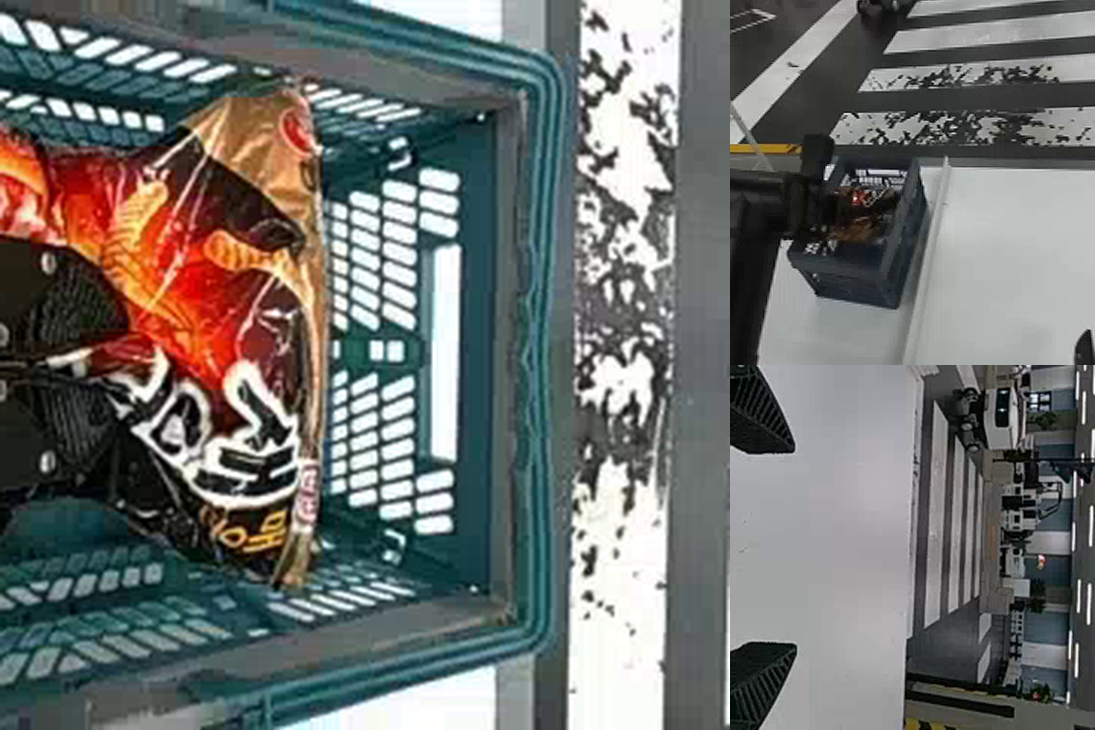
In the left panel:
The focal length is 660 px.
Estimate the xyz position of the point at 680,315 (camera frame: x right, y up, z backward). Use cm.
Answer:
(86.6, 13.9, -185.4)

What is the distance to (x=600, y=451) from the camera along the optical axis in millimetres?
1681

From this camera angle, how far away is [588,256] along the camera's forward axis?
163.5 cm

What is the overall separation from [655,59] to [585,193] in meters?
0.472

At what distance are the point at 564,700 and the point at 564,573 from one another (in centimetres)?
32.2

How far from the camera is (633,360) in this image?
1.747 meters

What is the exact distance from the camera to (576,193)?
160.1 cm

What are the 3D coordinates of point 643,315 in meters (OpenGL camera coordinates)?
(0.728, 0.132, -1.762)

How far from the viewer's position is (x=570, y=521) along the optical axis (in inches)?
63.95

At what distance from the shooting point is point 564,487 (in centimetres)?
160.5

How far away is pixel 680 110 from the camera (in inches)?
71.66

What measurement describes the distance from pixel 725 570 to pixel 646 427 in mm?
618

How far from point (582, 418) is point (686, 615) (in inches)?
29.90

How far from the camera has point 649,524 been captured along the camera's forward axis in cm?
180.9

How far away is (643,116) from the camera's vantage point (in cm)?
173.3

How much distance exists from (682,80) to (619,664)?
5.186 feet

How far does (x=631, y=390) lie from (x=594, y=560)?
44.6cm

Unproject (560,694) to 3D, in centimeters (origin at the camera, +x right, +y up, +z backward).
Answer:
(47.8, -80.9, -163.2)
